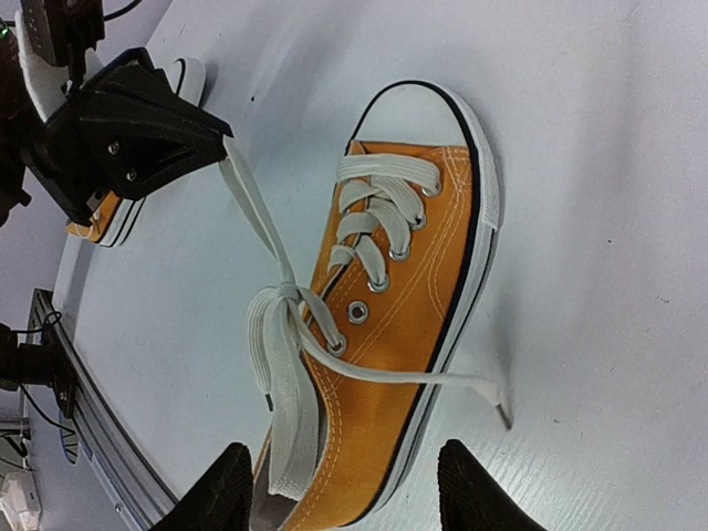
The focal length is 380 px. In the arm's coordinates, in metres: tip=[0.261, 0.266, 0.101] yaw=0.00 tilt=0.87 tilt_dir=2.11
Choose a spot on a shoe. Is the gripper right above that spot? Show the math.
Shoe: at (350, 370)
Going straight down, the gripper lands at: (458, 409)
Gap right in the image ≈ -0.029 m
Gap up in the image ≈ 0.024 m
Image right, in the arm's axes = (cos(yaw), sin(yaw)) = (cos(0.00), sin(0.00)) = (1.000, 0.000)
Image up, in the arm's axes = (-sin(yaw), cos(yaw)) = (0.000, 1.000)
Move = gap right × image right + gap up × image up = -0.029 × (1.000, 0.000) + 0.024 × (0.000, 1.000) = (-0.029, 0.024) m
Goal = tip + move = (0.261, 0.266) + (-0.029, 0.024) = (0.232, 0.290) m
Length of the move = √((-0.029)² + 0.024²) = 0.038 m
Lined up (within 0.02 m)? 0.038 ≥ 0.02, so no
